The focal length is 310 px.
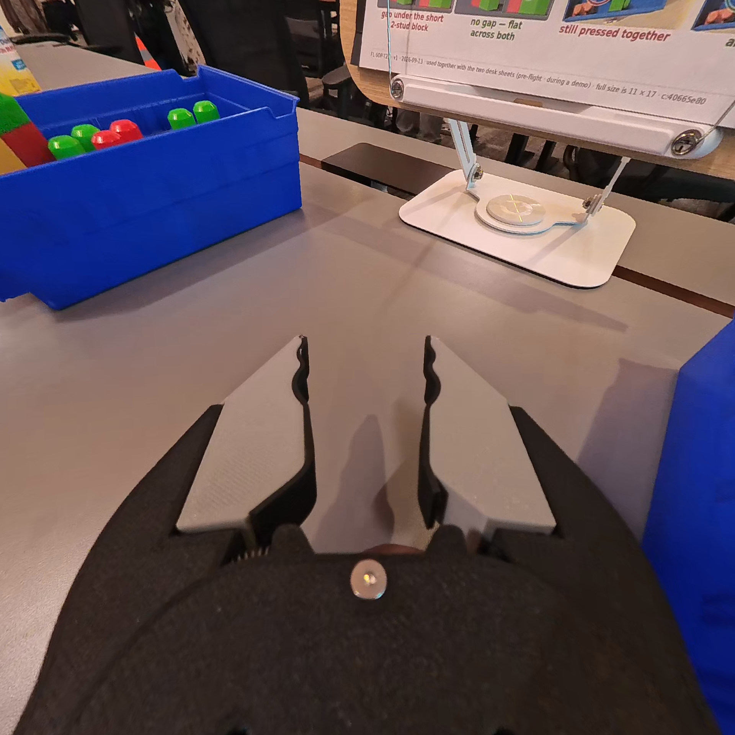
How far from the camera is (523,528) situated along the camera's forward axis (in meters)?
0.061

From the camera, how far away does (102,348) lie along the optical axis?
0.245 metres

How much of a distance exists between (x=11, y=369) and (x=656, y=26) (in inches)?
18.35

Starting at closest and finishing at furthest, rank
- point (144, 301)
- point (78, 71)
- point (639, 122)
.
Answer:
point (639, 122), point (144, 301), point (78, 71)

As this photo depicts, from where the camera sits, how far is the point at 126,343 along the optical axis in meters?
0.248

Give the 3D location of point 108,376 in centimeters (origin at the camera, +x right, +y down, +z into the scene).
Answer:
(-19.3, 0.6, 22.9)

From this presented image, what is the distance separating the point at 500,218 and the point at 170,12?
15.643 feet

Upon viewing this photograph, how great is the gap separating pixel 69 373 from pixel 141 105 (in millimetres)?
347

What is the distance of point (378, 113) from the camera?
240.9cm

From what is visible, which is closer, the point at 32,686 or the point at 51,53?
the point at 32,686

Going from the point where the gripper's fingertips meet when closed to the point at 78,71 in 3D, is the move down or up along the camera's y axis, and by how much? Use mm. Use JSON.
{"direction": "up", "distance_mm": 777}

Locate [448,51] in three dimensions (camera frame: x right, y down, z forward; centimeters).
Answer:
(5.7, -22.4, 21.8)

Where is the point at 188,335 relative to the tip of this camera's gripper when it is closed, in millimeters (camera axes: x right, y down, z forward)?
(-147, -12, 100)

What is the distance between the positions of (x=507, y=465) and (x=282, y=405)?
0.205 ft

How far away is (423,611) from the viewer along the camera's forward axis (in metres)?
0.046

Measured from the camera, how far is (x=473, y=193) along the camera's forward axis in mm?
374

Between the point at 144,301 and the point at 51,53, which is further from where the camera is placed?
the point at 51,53

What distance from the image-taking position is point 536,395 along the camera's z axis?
0.705 feet

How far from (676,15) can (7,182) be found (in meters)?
0.399

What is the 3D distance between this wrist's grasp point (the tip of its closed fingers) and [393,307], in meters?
0.125

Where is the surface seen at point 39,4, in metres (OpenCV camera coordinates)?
(-3.903, -4.323, 3.671)

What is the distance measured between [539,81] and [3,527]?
413 millimetres

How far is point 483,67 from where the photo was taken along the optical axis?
0.692 ft

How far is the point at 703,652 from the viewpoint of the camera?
9.8 centimetres

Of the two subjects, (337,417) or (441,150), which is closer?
(337,417)

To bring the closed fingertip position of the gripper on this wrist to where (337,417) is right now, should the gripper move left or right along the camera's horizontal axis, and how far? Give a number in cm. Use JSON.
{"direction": "left", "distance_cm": 2.0}

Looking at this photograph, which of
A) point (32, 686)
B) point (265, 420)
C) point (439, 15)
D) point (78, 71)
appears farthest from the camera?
point (78, 71)
